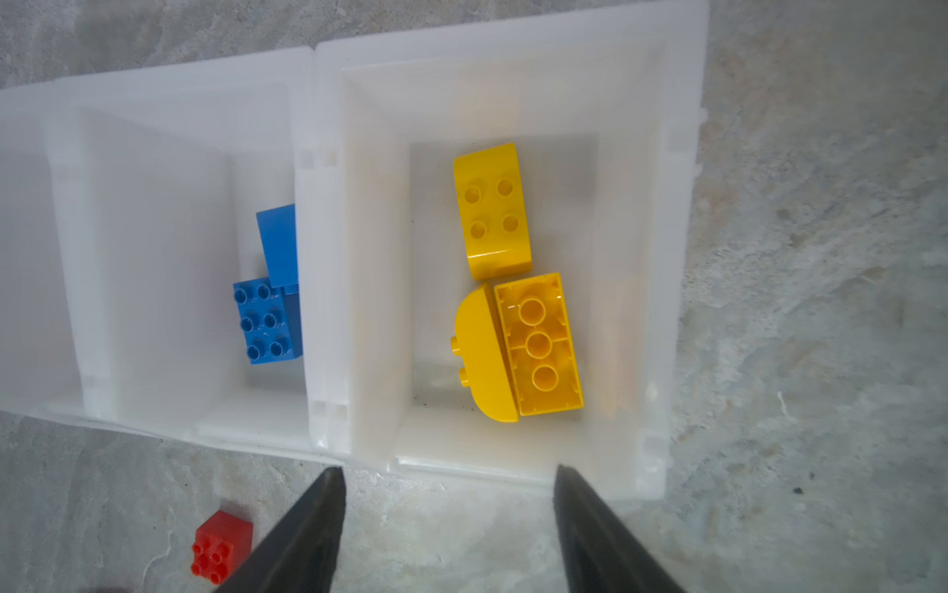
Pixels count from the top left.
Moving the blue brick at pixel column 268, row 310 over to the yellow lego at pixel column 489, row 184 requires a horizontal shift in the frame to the right.
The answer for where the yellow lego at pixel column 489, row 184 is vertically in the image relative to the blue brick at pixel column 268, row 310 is up.
